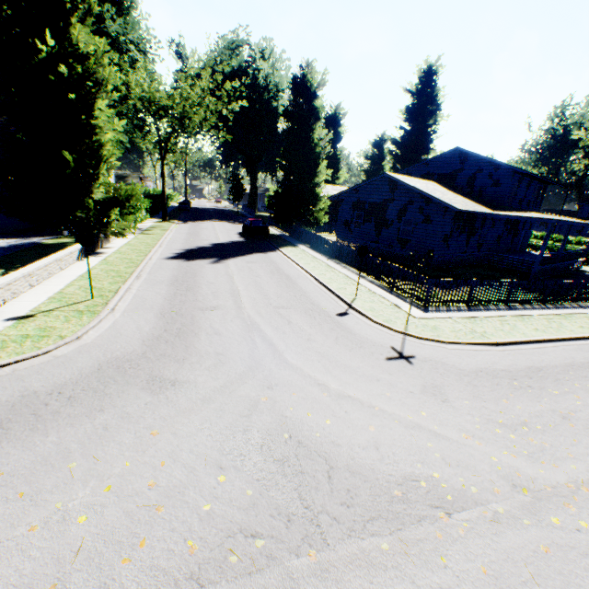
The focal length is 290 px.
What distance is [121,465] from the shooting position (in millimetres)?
4438

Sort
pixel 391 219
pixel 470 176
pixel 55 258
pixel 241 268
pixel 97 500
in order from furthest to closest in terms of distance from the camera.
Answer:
pixel 470 176
pixel 391 219
pixel 241 268
pixel 55 258
pixel 97 500

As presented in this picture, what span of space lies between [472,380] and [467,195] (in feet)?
82.7

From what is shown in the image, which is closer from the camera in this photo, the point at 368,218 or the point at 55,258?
the point at 55,258

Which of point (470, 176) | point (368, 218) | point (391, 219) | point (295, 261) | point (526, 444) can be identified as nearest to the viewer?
point (526, 444)

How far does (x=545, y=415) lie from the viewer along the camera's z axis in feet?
21.5

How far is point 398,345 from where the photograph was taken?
9.20 meters

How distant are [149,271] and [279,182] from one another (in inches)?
740

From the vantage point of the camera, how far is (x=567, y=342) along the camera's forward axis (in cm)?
1083

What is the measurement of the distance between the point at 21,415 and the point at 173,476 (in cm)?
315

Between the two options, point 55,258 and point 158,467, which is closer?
point 158,467

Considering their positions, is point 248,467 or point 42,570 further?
point 248,467

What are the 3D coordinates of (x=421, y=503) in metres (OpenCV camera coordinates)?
(1.85, 3.07, 4.31)

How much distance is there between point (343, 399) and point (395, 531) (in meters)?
2.65

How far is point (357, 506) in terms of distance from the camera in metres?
4.18

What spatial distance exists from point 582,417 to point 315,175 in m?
27.3

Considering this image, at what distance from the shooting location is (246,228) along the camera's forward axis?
99.8 feet

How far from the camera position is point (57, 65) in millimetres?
13430

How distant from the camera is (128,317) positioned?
30.6 feet

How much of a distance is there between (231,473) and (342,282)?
1219 centimetres

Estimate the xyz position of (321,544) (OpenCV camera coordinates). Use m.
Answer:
(0.34, 3.13, 3.69)

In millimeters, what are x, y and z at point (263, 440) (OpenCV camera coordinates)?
(-539, 2552, 5152)

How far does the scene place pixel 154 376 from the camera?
6.55m
